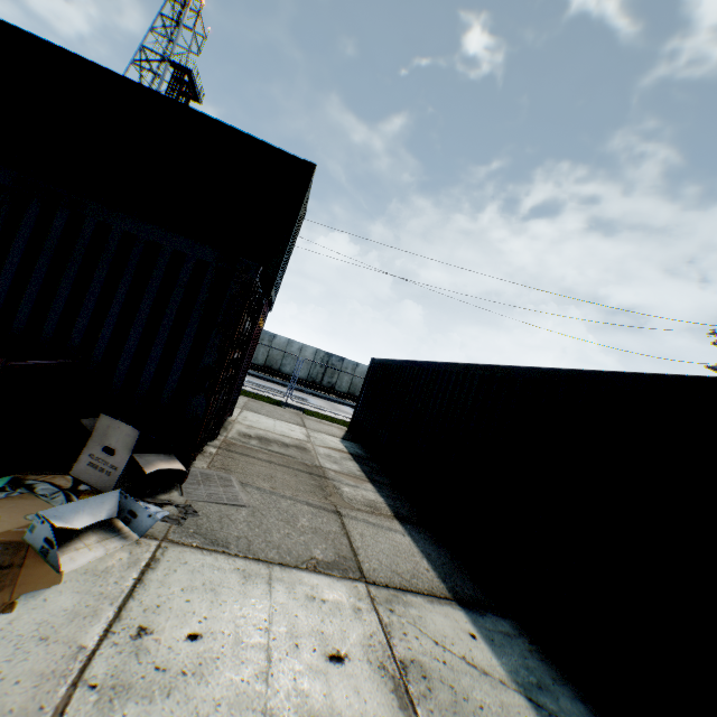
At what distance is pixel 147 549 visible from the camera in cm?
313

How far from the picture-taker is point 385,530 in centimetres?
534

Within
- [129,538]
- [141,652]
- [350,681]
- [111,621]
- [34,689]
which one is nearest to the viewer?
[34,689]

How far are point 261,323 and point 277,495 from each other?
4712 millimetres

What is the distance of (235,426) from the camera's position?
340 inches

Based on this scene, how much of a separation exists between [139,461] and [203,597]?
5.16ft

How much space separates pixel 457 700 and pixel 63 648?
2622 millimetres

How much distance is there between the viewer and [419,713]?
7.91 ft

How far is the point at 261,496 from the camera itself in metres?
5.05

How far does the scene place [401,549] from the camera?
4867 mm

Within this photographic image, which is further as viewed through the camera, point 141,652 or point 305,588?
point 305,588

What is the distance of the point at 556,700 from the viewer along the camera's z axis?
117 inches

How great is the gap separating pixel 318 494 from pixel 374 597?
8.15ft

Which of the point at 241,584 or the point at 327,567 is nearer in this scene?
the point at 241,584

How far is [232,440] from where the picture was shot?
7.32 m

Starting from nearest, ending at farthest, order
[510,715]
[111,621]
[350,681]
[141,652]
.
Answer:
[141,652] → [111,621] → [350,681] → [510,715]

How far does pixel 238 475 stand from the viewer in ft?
18.2

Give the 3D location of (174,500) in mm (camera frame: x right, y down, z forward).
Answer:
(-2129, 1637, 4141)

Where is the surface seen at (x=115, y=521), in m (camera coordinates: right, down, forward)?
(-2.22, 1.49, 3.28)

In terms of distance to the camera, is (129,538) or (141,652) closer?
(141,652)

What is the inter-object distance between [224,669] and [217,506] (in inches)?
88.6

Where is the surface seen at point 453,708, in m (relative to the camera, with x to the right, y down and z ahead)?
(0.67, 2.48, 2.54)

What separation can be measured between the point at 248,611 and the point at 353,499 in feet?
11.7
